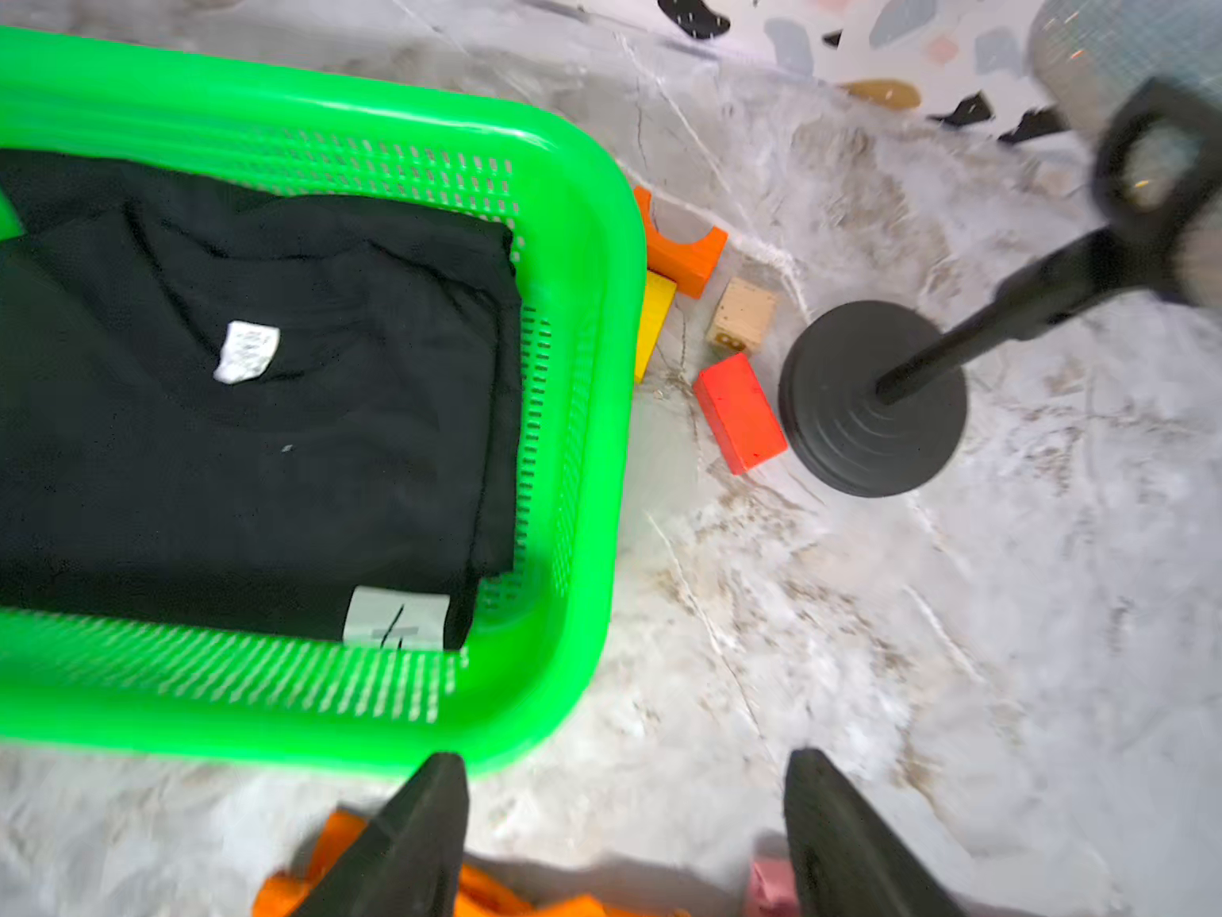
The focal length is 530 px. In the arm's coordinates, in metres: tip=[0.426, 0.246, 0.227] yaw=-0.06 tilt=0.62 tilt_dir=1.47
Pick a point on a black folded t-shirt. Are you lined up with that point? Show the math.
Black folded t-shirt: at (224, 428)
Going straight down, the gripper lands at: (621, 627)
Offset right in the picture ≈ -0.208 m
Offset up in the picture ≈ 0.098 m
Picture right, in the arm's axes = (cos(yaw), sin(yaw)) = (cos(-0.06), sin(-0.06)) = (0.998, -0.060)
Picture up, in the arm's axes = (-sin(yaw), cos(yaw)) = (0.060, 0.998)
Move = offset right · picture right + offset up · picture up = -0.208 · (0.998, -0.060) + 0.098 · (0.060, 0.998) = (-0.202, 0.110) m
New position = tip + move = (0.426, 0.246) + (-0.202, 0.110) = (0.224, 0.356) m
Length of the move = √((-0.202)² + 0.110²) = 0.230 m
Lined up (within 0.02 m)? 0.230 ≥ 0.02, so no
